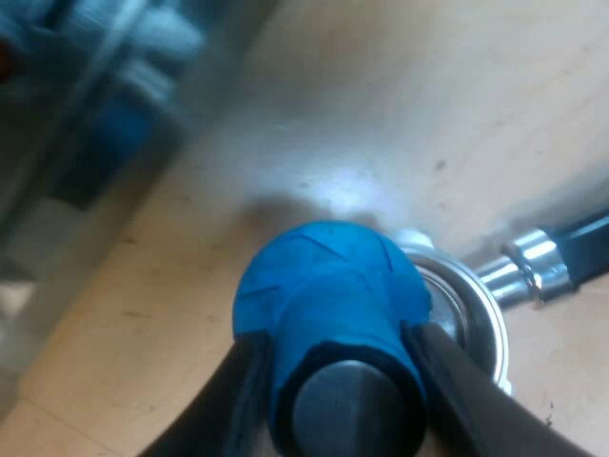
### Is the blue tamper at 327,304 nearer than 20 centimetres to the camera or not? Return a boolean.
true

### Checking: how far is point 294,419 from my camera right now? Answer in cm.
8.8 centimetres

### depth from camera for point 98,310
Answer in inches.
7.5 inches

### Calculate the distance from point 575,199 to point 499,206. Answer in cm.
2.8 centimetres

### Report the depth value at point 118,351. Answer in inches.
7.6 inches

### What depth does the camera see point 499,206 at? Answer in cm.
20.4 centimetres

